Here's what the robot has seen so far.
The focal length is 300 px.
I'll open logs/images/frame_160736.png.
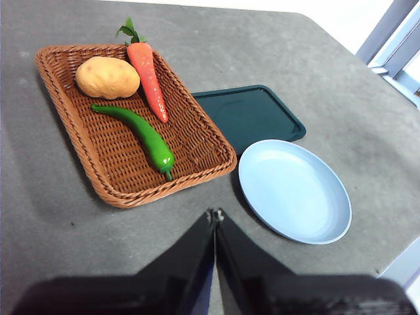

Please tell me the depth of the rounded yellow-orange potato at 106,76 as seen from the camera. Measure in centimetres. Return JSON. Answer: {"answer_cm": 44.5}
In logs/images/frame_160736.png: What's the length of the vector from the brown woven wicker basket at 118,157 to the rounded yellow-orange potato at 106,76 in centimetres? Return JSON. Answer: {"answer_cm": 12.6}
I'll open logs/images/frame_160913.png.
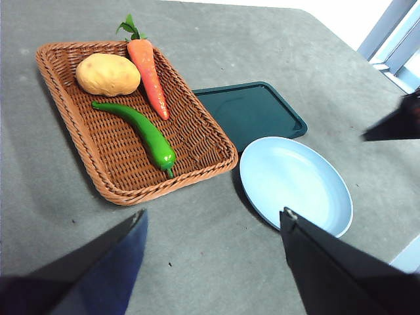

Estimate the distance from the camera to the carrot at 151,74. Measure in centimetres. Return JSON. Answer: {"answer_cm": 48.0}
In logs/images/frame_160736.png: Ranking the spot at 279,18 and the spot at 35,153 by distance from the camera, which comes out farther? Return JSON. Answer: {"answer": "spot at 279,18"}
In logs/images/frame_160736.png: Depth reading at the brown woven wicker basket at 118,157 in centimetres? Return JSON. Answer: {"answer_cm": 41.7}
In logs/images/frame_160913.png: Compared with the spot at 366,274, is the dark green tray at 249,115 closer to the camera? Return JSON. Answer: {"answer": false}
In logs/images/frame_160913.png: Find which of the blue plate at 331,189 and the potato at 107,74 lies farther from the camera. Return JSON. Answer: {"answer": "blue plate"}
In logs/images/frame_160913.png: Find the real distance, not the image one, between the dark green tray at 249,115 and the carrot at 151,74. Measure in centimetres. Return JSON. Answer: {"answer_cm": 21.0}
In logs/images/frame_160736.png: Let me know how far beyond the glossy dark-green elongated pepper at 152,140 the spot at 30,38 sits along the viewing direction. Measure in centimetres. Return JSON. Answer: {"answer_cm": 12.4}
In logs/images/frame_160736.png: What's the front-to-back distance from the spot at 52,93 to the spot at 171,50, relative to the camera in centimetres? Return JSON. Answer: {"answer_cm": 27.6}
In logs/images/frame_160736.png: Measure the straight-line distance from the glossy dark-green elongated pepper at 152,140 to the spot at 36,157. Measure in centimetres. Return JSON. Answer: {"answer_cm": 14.9}
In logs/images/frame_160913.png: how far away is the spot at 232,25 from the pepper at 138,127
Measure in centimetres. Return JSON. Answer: {"answer_cm": 54.8}
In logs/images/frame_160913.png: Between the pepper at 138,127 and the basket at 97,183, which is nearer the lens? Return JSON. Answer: {"answer": "basket"}
